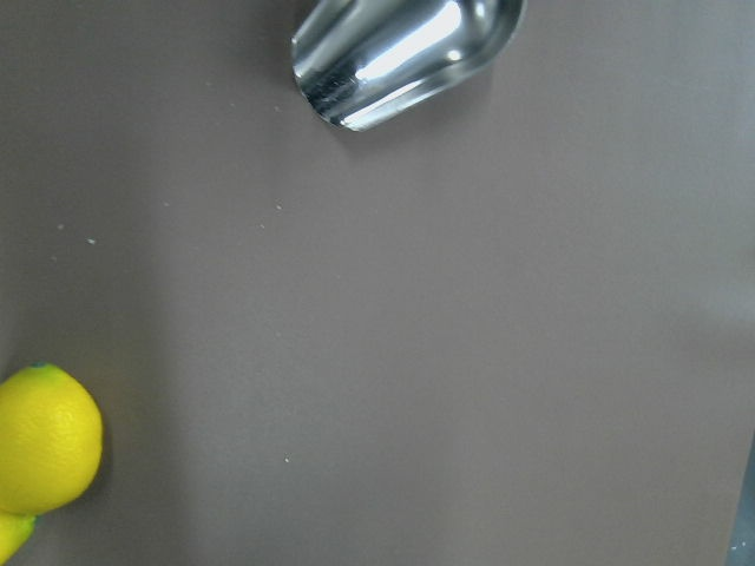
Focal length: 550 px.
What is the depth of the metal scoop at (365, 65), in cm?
34.0
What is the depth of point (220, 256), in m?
0.350
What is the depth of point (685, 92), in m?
0.385
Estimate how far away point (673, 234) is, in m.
0.404
